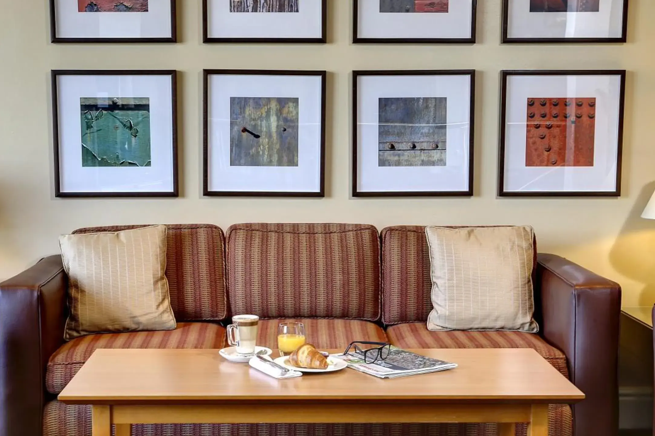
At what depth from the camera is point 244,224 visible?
3432 mm

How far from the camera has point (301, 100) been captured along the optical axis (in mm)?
3597

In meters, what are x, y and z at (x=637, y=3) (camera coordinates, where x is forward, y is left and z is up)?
(3.65, -1.41, 0.98)

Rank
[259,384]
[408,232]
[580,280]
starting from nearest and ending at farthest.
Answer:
[259,384] < [580,280] < [408,232]

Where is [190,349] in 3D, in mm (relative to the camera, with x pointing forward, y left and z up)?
(2642, 471, -452)

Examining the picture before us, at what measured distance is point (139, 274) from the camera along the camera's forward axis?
10.1ft

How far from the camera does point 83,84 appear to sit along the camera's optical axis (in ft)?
11.5

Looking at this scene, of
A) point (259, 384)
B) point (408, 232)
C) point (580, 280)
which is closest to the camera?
point (259, 384)

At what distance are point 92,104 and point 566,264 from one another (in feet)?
7.19

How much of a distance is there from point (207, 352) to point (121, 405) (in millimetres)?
445

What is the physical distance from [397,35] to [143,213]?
1.44m

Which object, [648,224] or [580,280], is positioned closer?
[580,280]

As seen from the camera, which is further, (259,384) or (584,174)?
(584,174)

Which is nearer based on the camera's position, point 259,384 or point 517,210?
point 259,384

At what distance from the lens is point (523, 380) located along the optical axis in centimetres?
214

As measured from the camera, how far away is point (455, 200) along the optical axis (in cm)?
369

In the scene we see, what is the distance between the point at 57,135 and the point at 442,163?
70.1 inches

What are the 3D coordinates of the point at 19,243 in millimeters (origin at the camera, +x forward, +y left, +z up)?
(3563, 1437, -117)

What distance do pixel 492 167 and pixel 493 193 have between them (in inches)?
4.8

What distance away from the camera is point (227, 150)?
360cm

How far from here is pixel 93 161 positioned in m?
3.55

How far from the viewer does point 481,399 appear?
2.01 m

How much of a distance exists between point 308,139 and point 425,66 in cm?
63
